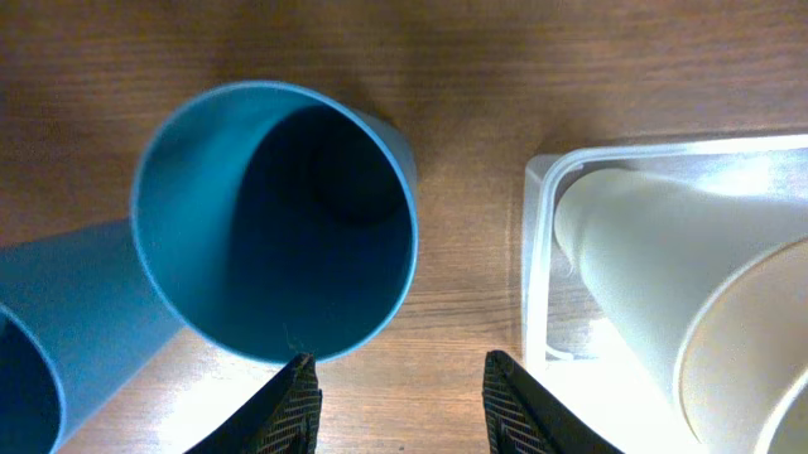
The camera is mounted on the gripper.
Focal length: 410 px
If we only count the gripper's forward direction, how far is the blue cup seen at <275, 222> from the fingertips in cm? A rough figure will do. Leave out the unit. 13
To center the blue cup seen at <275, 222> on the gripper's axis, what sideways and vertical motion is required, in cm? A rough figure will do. 7 to the left and 2 down
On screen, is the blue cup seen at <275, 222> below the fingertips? no
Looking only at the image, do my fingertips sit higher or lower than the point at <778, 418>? higher
